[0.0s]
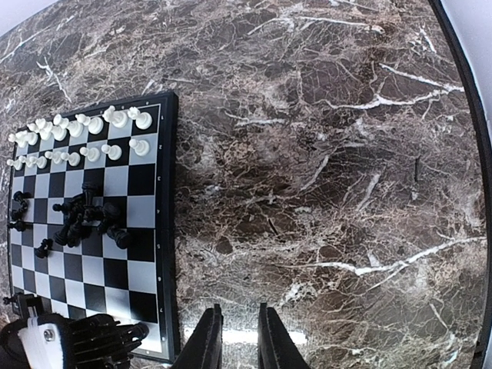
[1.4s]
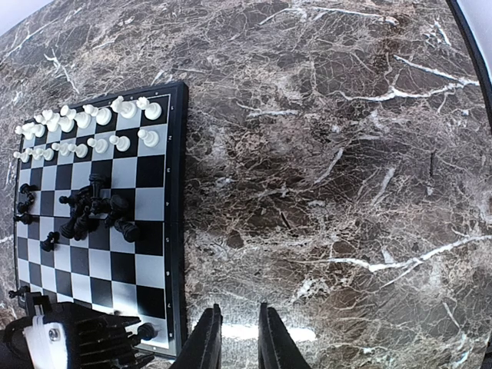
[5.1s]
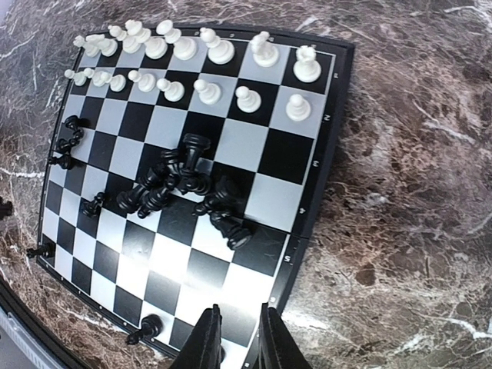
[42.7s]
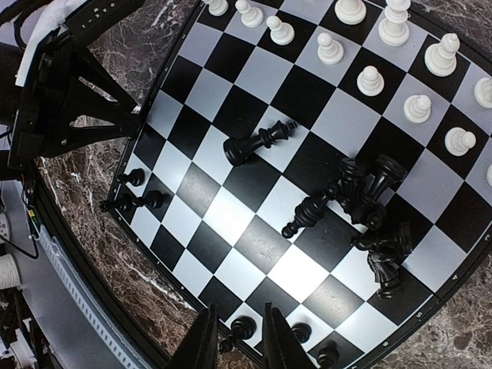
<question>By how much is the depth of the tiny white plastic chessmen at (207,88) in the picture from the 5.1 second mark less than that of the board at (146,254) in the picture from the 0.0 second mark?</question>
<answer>6.8cm</answer>
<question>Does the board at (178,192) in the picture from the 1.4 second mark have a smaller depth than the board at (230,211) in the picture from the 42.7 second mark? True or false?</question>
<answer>false</answer>
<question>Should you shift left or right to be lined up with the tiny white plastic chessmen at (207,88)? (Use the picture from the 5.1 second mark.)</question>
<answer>left</answer>
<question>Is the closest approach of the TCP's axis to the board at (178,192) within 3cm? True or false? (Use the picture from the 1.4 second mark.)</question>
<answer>false</answer>
